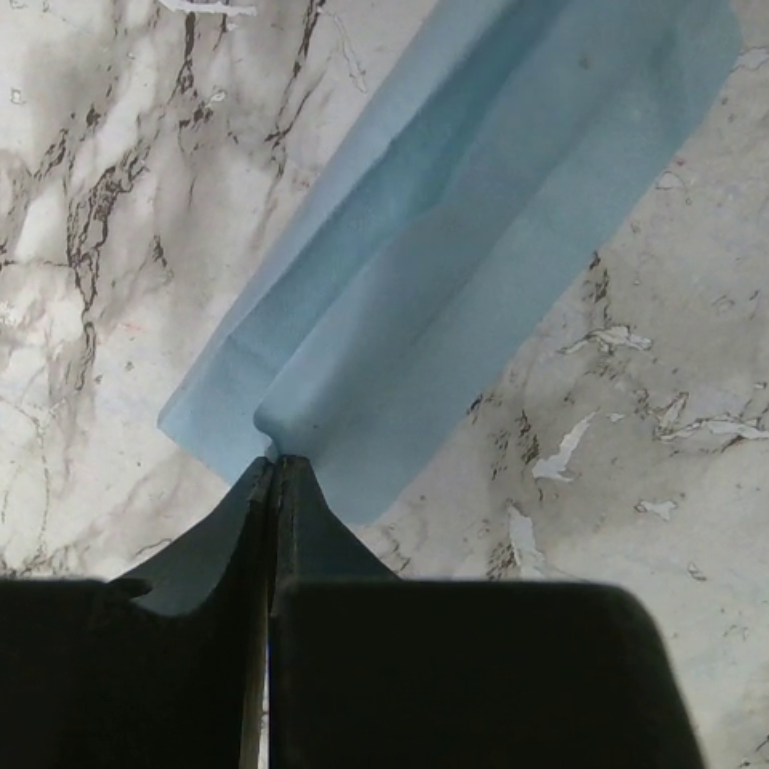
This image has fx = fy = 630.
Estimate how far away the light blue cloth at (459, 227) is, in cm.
14.2
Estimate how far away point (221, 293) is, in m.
0.160
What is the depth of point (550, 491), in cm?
15.4
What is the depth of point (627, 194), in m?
0.131
